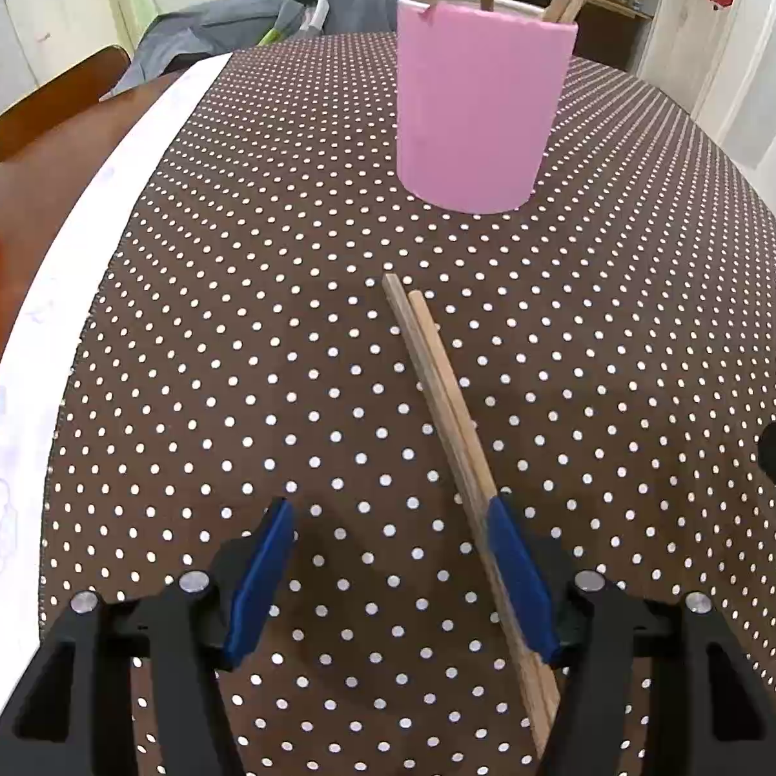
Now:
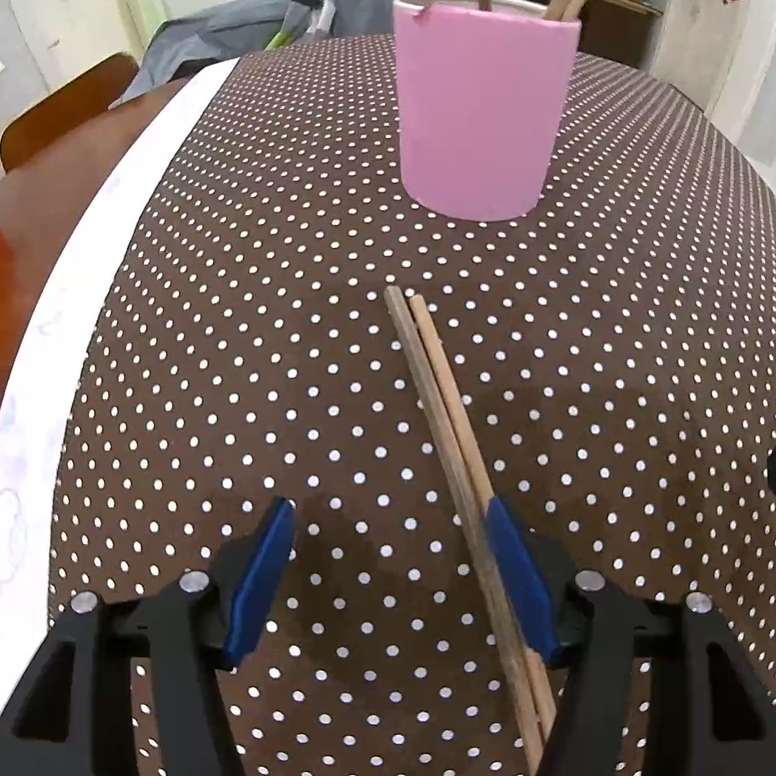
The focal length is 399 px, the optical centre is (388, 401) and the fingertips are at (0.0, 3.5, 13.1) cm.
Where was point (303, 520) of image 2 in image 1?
[304, 503]
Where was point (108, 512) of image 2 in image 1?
[103, 499]
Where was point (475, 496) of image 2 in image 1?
[475, 479]
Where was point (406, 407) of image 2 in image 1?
[405, 389]
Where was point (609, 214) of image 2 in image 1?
[598, 210]
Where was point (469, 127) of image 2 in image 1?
[468, 120]
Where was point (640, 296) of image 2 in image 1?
[629, 288]
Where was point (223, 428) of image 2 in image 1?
[222, 411]
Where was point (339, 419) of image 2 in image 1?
[339, 401]
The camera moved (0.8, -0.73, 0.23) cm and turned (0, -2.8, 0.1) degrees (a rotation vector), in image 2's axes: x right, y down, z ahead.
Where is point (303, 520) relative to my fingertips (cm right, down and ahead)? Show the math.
Same point in image 1: (304, 503)
Lens distortion: too large to triangulate
Depth by eye ≈ 14.3 cm
Right of the camera ≈ -3.2 cm
Down from the camera ≈ 4.5 cm
Offset = (right, down, depth) − fingertips = (-3.2, 4.5, 14.3) − (0.0, 3.5, 13.1) = (-3.2, 1.0, 1.2) cm
Between the fingers? maybe
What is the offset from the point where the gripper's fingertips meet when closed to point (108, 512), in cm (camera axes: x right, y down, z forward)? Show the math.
Same point in image 1: (103, 499)
Lens distortion: too large to triangulate
Depth by eye ≈ 14.6 cm
Right of the camera ≈ -13.0 cm
Down from the camera ≈ 5.2 cm
Offset = (right, down, depth) − fingertips = (-13.0, 5.2, 14.6) − (0.0, 3.5, 13.1) = (-13.0, 1.7, 1.5) cm
Between the fingers? no
